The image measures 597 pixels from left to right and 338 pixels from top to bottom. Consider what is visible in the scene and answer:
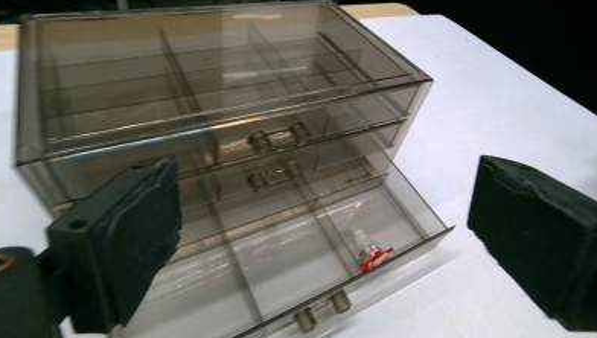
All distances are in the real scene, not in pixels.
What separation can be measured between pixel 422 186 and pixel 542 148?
184 millimetres

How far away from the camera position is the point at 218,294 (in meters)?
0.210

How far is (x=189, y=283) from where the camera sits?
212 mm

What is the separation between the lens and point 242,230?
9.47 inches

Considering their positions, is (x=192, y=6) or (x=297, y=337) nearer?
(x=297, y=337)

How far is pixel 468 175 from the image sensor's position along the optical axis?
0.319 metres

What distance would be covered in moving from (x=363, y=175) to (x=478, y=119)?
194 millimetres

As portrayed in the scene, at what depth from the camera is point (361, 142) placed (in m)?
0.242

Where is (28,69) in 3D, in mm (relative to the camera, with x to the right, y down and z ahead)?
(-139, -51, 171)

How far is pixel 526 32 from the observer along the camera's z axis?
2.598ft

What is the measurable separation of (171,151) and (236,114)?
3.7 centimetres

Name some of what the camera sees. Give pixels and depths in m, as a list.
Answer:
- bottom drawer (285, 279): 0.223 m

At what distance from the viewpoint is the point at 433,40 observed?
0.514 m

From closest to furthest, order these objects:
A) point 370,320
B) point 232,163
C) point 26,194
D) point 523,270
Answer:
point 523,270 < point 232,163 < point 370,320 < point 26,194

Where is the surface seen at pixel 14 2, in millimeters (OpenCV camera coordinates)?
(-1277, -750, 1496)

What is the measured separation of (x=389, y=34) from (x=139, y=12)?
38.0 cm

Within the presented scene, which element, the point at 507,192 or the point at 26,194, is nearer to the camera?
the point at 507,192

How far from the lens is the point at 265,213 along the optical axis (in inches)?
9.98
